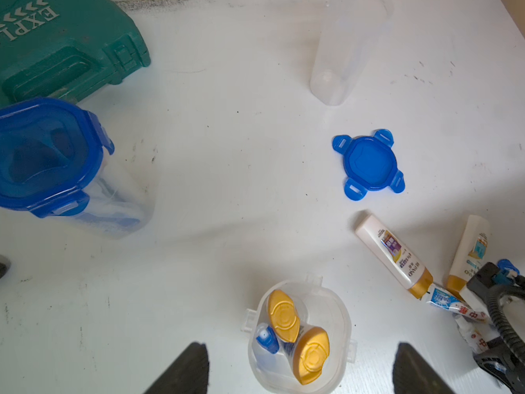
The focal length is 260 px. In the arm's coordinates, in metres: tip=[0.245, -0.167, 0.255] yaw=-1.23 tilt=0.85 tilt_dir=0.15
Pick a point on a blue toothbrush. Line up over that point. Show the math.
Blue toothbrush: pixel (267, 337)
Going straight down, the gripper lands at: (267, 332)
Gap right in the picture ≈ 0.000 m
Gap up in the picture ≈ -0.003 m
Picture right, in the arm's axes = (cos(yaw), sin(yaw)) = (cos(-1.23), sin(-1.23)) = (0.334, -0.942)
Picture up, in the arm's axes = (-sin(yaw), cos(yaw)) = (0.942, 0.334)
Move = gap right × picture right + gap up × picture up = 0.000 × (0.334, -0.942) + (-0.003) × (0.942, 0.334) = (-0.003, -0.001) m
New position = tip + move = (0.245, -0.167) + (-0.003, -0.001) = (0.242, -0.168) m
Length of the move = √((-0.003)² + (-0.001)²) = 0.003 m
Lined up before moving (within 0.02 m)? 0.003 < 0.02, so yes
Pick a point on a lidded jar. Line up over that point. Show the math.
Lidded jar: pixel (36, 152)
Going straight down, the gripper lands at: (267, 332)
Gap right in the picture ≈ -0.199 m
Gap up in the picture ≈ 0.131 m
Picture right, in the arm's axes = (cos(yaw), sin(yaw)) = (cos(-1.23), sin(-1.23)) = (0.334, -0.942)
Picture up, in the arm's axes = (-sin(yaw), cos(yaw)) = (0.942, 0.334)
Move = gap right × picture right + gap up × picture up = -0.199 × (0.334, -0.942) + 0.131 × (0.942, 0.334) = (0.057, 0.231) m
New position = tip + move = (0.245, -0.167) + (0.057, 0.231) = (0.302, 0.064) m
Length of the move = √(0.057² + 0.231²) = 0.238 m
Lined up before moving (within 0.02 m)? 0.238 ≥ 0.02, so no
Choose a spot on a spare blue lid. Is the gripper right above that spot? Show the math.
Spare blue lid: pixel (369, 163)
Going straight down, the gripper lands at: (267, 332)
Gap right in the picture ≈ 0.156 m
Gap up in the picture ≈ 0.215 m
Picture right, in the arm's axes = (cos(yaw), sin(yaw)) = (cos(-1.23), sin(-1.23)) = (0.334, -0.942)
Picture up, in the arm's axes = (-sin(yaw), cos(yaw)) = (0.942, 0.334)
Move = gap right × picture right + gap up × picture up = 0.156 × (0.334, -0.942) + 0.215 × (0.942, 0.334) = (0.255, -0.075) m
New position = tip + move = (0.245, -0.167) + (0.255, -0.075) = (0.500, -0.242) m
Length of the move = √(0.255² + (-0.075)²) = 0.266 m
Lined up (within 0.02 m)? 0.266 ≥ 0.02, so no
